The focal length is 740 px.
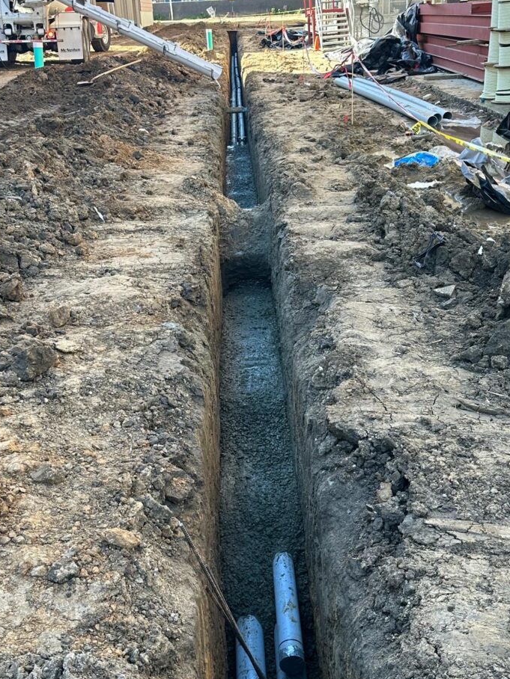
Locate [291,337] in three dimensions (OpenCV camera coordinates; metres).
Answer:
(0.34, -0.02, 6.78)

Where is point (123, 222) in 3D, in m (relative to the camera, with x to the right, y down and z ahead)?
(-1.53, -1.37, 8.65)

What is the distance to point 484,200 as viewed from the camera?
849 cm

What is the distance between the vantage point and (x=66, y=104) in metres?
14.6

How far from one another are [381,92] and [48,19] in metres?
9.54

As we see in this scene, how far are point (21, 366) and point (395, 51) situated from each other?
17.2 metres

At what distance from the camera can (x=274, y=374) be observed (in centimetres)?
775

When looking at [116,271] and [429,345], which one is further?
[116,271]

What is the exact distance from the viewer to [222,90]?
18.3 meters

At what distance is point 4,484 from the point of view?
4011 mm

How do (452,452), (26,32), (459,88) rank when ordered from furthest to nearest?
(26,32) > (459,88) > (452,452)

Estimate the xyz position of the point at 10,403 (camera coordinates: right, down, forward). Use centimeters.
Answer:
(-161, 42, 483)

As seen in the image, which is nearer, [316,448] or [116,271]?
[316,448]

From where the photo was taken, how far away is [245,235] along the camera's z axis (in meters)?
9.69

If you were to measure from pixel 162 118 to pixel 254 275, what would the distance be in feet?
20.5

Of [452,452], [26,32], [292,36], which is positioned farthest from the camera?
[292,36]

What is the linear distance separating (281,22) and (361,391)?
1445 inches

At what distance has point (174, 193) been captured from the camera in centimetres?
969

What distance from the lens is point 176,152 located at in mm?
11828

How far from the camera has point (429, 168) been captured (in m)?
9.83

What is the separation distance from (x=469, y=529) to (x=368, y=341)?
87.7 inches

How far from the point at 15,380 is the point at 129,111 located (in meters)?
10.1

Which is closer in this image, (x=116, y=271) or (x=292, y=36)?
(x=116, y=271)
